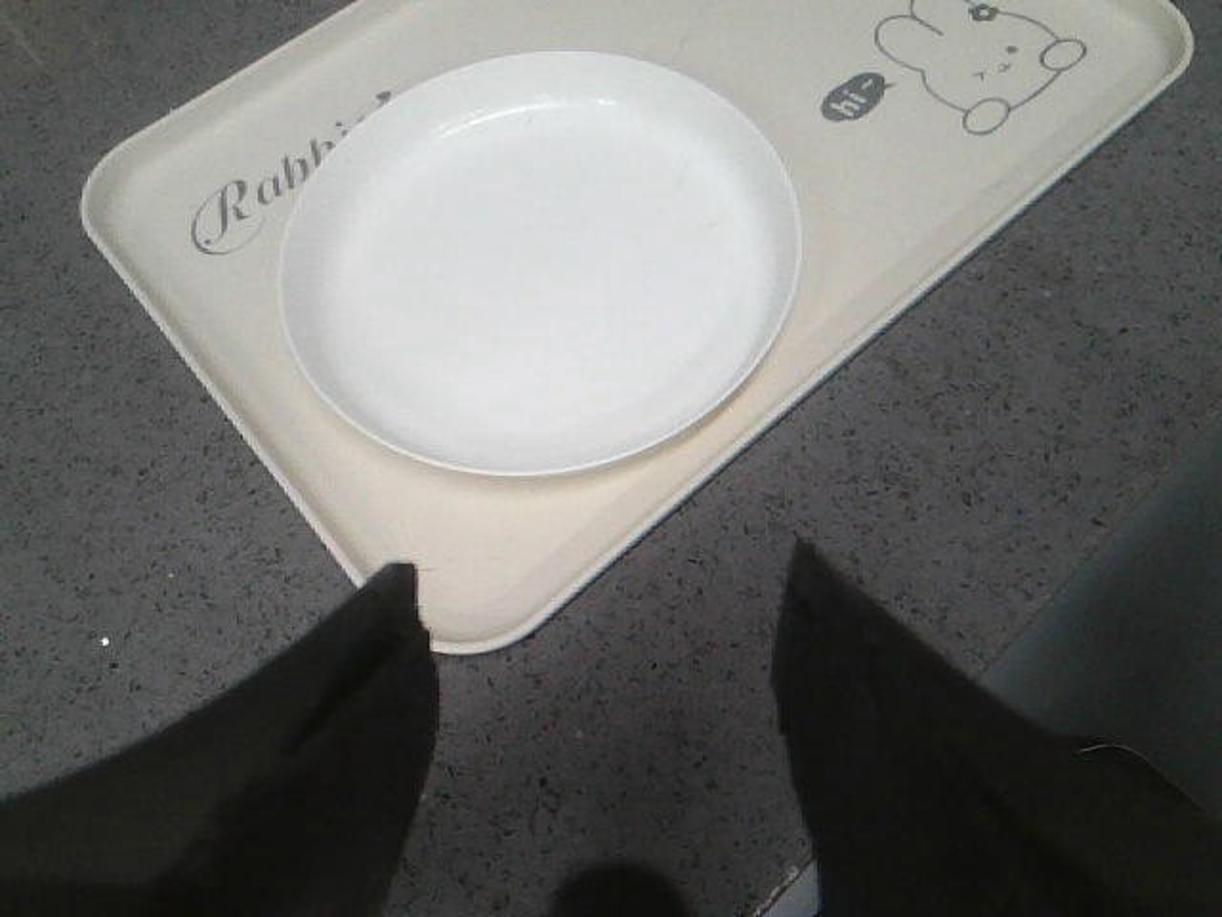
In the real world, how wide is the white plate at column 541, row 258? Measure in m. 0.183 m.
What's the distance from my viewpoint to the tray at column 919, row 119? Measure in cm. 36.5 cm.
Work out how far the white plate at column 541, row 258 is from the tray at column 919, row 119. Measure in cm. 15.7 cm.
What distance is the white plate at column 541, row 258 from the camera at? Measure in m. 0.348 m.
